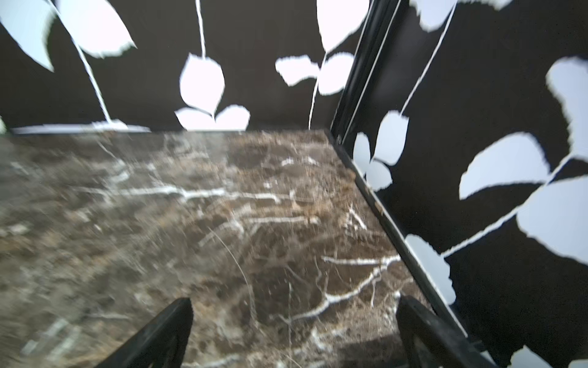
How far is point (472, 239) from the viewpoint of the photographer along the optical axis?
274 millimetres

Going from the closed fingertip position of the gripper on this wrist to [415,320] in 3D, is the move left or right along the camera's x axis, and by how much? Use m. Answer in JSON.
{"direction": "right", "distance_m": 0.048}

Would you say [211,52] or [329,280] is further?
[211,52]

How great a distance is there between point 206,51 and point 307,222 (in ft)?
1.035

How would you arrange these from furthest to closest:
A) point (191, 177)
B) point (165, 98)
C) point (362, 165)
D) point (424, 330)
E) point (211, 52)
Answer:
1. point (362, 165)
2. point (165, 98)
3. point (211, 52)
4. point (191, 177)
5. point (424, 330)

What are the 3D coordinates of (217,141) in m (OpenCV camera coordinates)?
(-0.138, -0.083, 0.389)

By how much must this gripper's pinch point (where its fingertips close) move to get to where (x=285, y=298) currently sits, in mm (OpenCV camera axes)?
(-7, 66, 140)

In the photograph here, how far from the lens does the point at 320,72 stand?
426mm

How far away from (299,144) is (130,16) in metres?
0.319

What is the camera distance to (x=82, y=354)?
0.177 metres

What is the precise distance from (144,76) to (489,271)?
576mm

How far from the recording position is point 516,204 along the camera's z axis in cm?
23.1

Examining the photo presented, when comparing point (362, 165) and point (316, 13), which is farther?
point (362, 165)

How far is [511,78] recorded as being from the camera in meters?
0.226

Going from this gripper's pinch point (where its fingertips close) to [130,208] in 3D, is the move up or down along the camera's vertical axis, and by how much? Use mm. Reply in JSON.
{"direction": "up", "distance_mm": 27}

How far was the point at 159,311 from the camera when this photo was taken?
0.205 m

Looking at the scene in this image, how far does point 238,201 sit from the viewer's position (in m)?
0.309

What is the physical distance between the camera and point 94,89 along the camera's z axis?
0.342 meters

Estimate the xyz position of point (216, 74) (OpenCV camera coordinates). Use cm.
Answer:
(-13.6, -19.5, 37.7)

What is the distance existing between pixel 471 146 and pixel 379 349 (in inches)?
10.13

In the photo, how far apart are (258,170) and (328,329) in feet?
0.779

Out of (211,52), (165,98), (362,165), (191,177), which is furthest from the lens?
(362,165)

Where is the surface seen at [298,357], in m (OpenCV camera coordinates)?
(0.008, 0.154, 0.203)

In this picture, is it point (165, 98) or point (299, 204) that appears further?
point (165, 98)

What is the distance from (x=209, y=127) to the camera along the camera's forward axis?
17.26 inches

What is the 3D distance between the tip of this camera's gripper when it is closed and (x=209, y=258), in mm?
184

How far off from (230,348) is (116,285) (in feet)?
0.437
